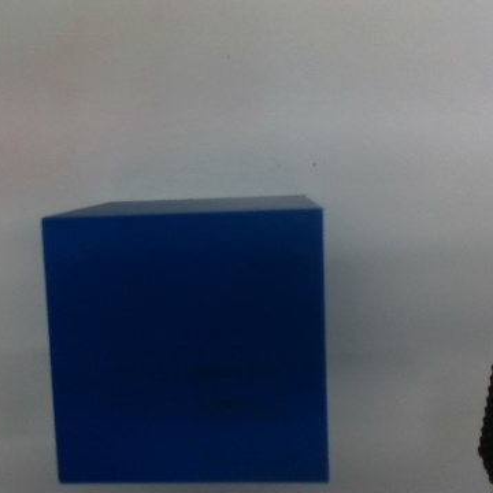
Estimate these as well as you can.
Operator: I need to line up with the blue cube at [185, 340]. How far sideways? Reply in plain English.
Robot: 10 mm left or so.
